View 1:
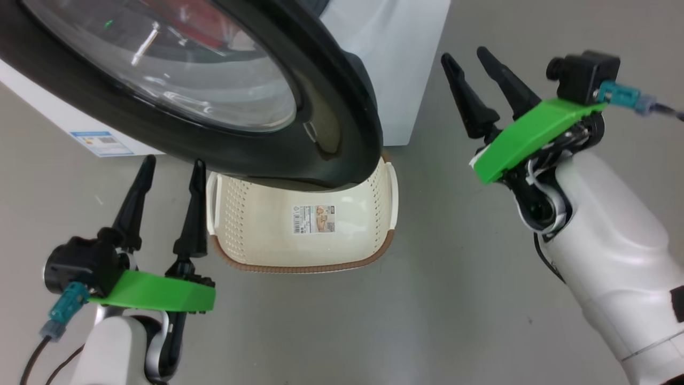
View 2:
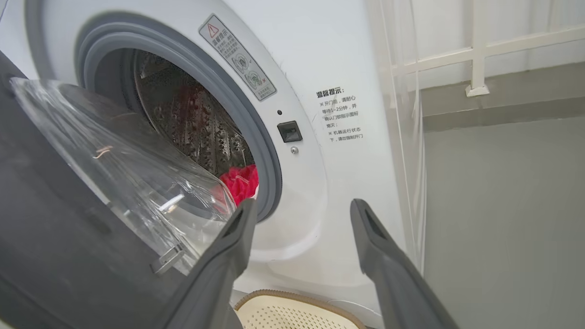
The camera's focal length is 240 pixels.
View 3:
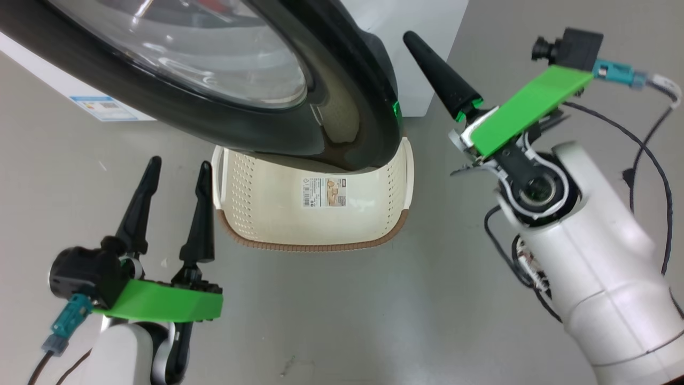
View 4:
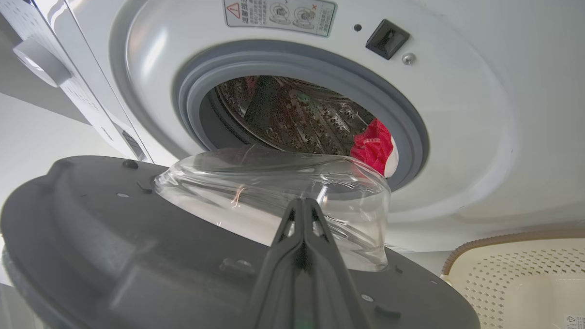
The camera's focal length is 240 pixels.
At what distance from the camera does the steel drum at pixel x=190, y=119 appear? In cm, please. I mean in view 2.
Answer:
71.4 cm
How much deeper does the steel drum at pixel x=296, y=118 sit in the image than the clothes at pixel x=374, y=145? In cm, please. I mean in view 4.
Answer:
32.3 cm
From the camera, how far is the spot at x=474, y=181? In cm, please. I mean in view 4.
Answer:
29.1 cm
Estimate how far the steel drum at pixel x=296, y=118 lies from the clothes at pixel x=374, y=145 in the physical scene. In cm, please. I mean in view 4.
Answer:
36.3 cm
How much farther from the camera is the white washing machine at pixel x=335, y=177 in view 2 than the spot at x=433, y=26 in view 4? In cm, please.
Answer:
9.0 cm
